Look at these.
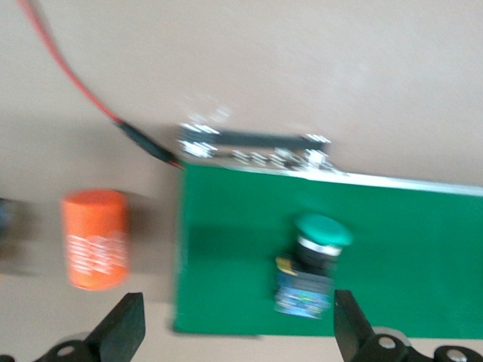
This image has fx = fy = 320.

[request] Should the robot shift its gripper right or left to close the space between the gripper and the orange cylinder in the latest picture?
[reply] left
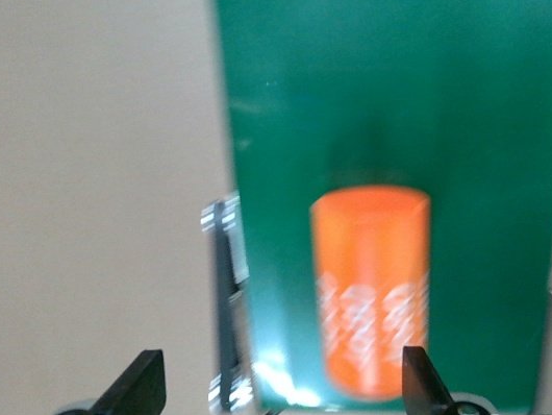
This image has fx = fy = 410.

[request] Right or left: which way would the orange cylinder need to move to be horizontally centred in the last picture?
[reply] left
